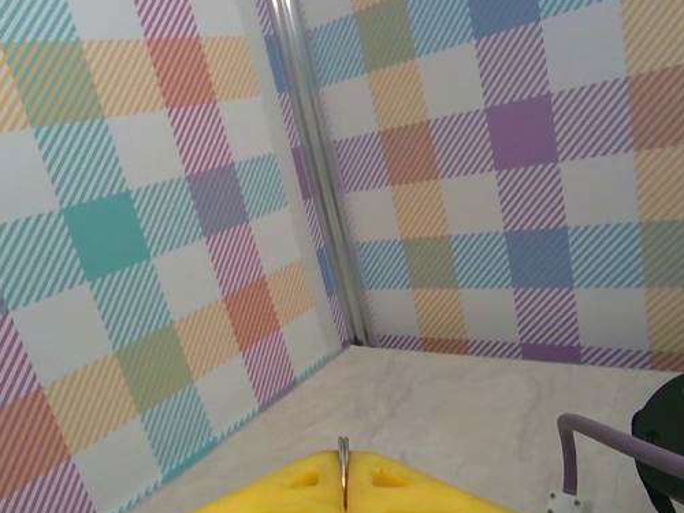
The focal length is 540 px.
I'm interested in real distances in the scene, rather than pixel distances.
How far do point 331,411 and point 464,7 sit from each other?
1.857 feet

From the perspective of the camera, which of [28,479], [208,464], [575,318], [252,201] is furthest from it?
[252,201]

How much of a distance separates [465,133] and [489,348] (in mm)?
337

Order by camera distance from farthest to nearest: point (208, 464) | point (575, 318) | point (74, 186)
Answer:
point (575, 318) > point (208, 464) > point (74, 186)

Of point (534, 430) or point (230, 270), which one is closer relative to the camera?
point (534, 430)

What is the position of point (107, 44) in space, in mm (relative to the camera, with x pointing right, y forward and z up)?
(-282, 653, 255)

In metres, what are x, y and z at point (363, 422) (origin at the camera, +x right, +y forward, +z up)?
(0.027, 0.672, -0.210)

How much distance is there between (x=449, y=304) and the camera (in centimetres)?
87.7

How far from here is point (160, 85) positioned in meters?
0.708

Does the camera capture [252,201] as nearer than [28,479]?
No

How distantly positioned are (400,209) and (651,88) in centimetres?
38.5

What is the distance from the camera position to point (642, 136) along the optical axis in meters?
0.645

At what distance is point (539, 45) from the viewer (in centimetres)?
68.3

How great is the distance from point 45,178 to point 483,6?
22.60 inches

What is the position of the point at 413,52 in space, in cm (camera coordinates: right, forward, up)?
(10.3, 78.3, 29.2)

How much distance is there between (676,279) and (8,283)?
2.534 feet

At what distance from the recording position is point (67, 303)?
59.9cm

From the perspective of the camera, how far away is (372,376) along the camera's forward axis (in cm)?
78.9

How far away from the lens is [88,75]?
632mm

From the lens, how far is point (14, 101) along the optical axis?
56.8cm

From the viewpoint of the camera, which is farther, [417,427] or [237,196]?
[237,196]

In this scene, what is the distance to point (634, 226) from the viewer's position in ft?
2.225

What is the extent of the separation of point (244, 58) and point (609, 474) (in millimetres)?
722
